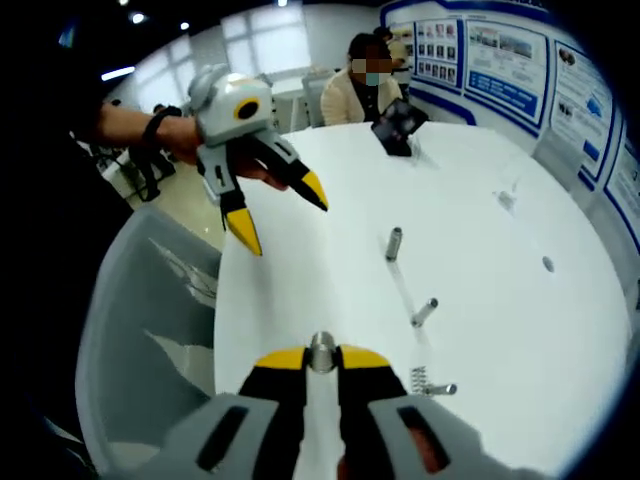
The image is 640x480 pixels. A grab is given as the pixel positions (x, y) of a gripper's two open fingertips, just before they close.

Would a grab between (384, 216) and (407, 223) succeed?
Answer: No

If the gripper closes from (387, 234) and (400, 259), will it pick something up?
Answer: Yes

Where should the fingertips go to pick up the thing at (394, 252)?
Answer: [[380, 242], [406, 249]]

